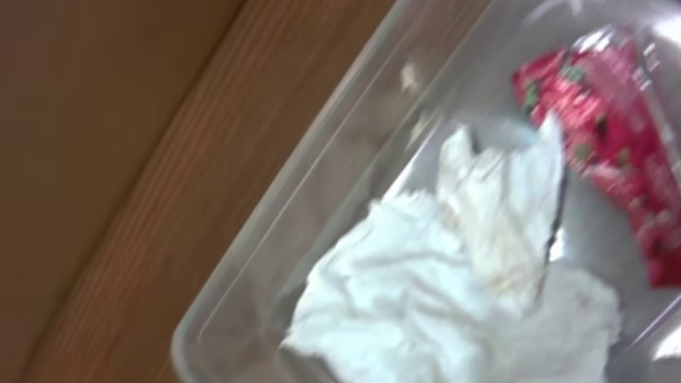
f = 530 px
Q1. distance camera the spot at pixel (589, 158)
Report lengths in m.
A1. It's 0.281 metres away.

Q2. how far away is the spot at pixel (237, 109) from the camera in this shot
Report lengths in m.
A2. 0.418 metres or so.

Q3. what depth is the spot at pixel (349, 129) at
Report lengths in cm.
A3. That's 27.6 centimetres.

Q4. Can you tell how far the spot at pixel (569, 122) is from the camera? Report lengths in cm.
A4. Somewhere near 28.8 centimetres.

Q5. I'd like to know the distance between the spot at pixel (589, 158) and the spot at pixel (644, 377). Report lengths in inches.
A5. roughly 4.5 inches

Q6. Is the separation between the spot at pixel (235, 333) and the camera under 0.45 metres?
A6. Yep

